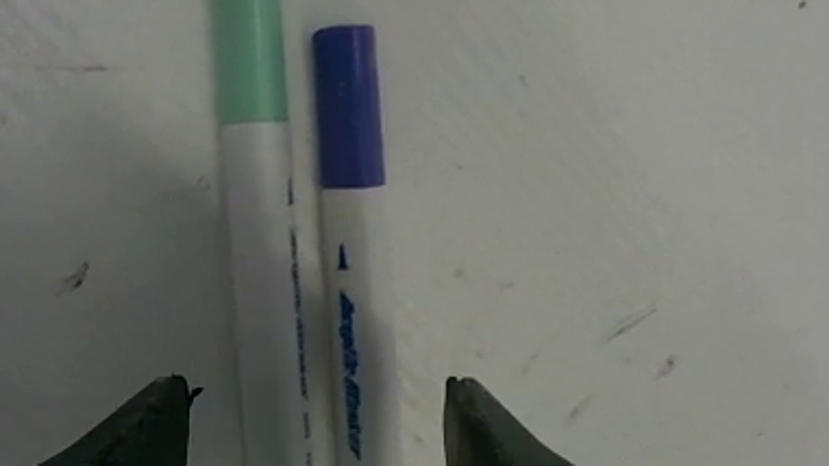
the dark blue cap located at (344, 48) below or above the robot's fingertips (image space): Above.
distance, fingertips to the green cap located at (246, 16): 71 millimetres.
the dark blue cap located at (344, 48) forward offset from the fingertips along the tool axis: 54 millimetres.
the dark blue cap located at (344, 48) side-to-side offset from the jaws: Right 3 millimetres.
